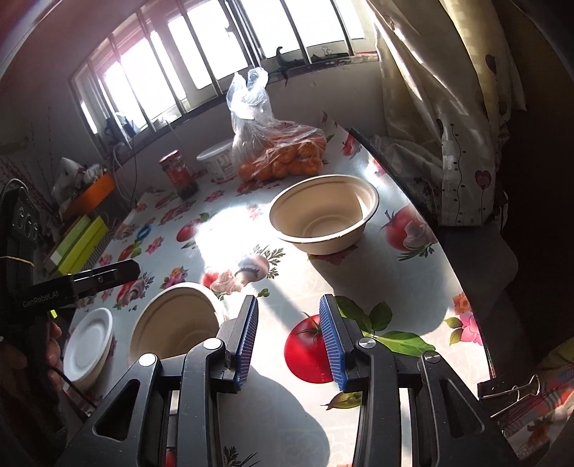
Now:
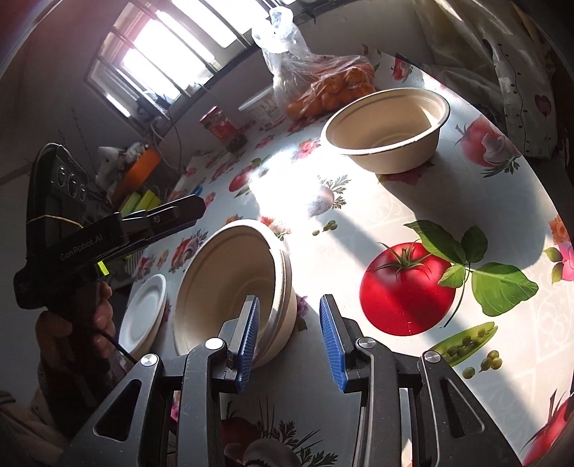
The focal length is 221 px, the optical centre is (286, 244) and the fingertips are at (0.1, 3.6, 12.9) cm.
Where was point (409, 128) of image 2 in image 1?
[343, 210]
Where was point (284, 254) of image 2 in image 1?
[225, 315]
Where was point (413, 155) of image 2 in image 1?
[338, 243]
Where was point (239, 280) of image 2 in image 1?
[184, 330]
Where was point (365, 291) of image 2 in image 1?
[289, 349]
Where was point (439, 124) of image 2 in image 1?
[364, 220]
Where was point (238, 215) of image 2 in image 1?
[183, 268]
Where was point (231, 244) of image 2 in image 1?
[179, 301]
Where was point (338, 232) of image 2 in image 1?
[270, 300]
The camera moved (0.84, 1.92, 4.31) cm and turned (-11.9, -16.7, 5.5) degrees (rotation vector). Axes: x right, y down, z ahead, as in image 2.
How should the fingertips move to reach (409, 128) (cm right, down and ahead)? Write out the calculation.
Match in image 1: (343, 210)
Lens distortion: too large to triangulate
Depth ≈ 18.9 cm
Right of the camera ≈ 13.4 cm
Down from the camera ≈ -12.6 cm
Offset = (right, down, depth) - fingertips = (13.4, -12.6, 18.9) - (0.1, 3.6, 12.9) = (13.3, -16.2, 6.0) cm
Between the fingers? no
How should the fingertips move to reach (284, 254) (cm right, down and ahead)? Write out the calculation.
Match in image 1: (225, 315)
Lens distortion: too large to triangulate
Depth ≈ 14.3 cm
Right of the camera = (x - centre x) · depth / focal length = (284 - 286) · 14.3 / 221 = -0.1 cm
Down from the camera = (y - centre y) · depth / focal length = (254 - 244) · 14.3 / 221 = 0.6 cm
Offset = (right, down, depth) - fingertips = (-0.1, 0.6, 14.3) - (0.1, 3.6, 12.9) = (-0.2, -3.0, 1.4) cm
Between the fingers? no
